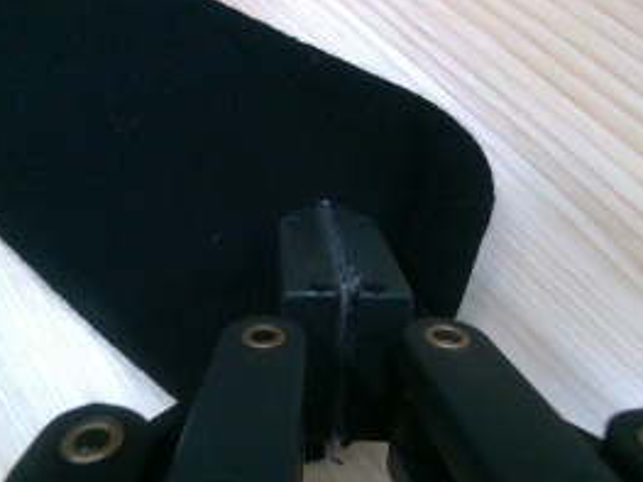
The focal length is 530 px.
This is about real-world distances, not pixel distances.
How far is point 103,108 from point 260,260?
0.051 m

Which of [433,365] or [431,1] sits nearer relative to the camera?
[433,365]

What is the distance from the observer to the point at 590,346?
11.2cm

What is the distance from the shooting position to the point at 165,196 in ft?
0.331

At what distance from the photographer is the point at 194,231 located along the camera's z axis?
0.320 feet

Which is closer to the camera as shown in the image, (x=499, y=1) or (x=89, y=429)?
(x=89, y=429)

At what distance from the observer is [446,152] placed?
0.104 metres

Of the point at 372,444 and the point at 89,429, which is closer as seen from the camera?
the point at 89,429

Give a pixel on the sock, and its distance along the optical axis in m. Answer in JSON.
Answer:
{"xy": [121, 145], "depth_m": 0.107}

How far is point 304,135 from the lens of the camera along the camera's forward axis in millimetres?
109

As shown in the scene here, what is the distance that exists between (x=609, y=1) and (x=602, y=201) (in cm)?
5.7

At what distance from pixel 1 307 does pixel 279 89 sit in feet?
0.254

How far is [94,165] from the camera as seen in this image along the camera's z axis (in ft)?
0.342

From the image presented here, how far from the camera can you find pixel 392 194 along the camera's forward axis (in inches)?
4.04

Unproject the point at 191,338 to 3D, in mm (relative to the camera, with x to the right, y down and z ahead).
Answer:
(-23, 17, 91)

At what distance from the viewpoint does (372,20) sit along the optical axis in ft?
0.454

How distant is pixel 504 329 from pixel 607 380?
0.069 ft

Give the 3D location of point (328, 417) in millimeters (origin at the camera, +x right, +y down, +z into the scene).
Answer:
(1, 27, 82)
